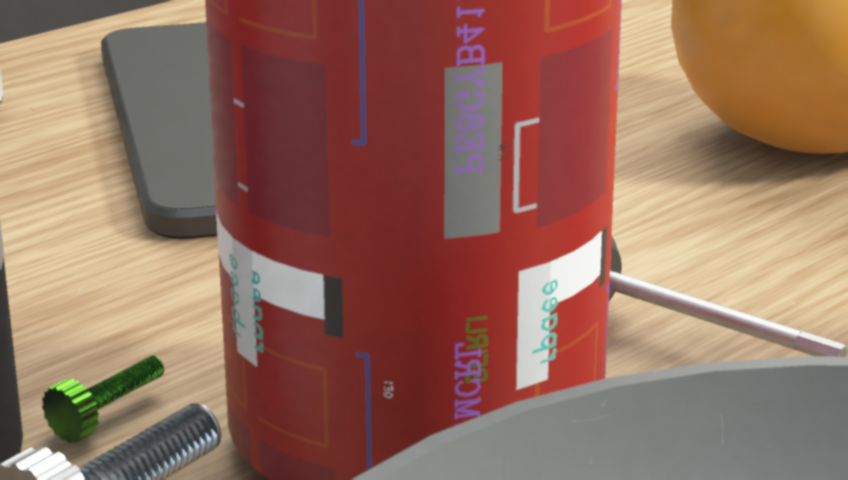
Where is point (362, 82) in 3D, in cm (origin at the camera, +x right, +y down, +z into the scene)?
(-1.0, -2.5, 29.1)

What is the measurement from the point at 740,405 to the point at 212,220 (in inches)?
7.51

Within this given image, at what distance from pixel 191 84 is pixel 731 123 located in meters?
0.157

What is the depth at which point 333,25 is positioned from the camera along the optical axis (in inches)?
11.36

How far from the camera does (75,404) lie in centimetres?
35.2

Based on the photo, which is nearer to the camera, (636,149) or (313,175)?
(313,175)

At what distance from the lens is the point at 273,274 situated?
31.4 centimetres

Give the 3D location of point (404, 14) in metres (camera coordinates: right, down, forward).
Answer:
(-0.003, -0.036, 0.286)

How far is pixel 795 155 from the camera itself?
49.9cm

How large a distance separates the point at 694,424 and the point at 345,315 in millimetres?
63

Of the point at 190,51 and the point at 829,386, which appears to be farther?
the point at 190,51

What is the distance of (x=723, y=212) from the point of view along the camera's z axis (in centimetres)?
46.3

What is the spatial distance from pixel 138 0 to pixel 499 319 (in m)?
0.702

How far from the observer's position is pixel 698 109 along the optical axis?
1.751 feet

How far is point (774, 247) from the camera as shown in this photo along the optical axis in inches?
17.45

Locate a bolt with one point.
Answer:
(83, 404)

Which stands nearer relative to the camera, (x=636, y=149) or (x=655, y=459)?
(x=655, y=459)

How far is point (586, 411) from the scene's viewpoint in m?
0.281
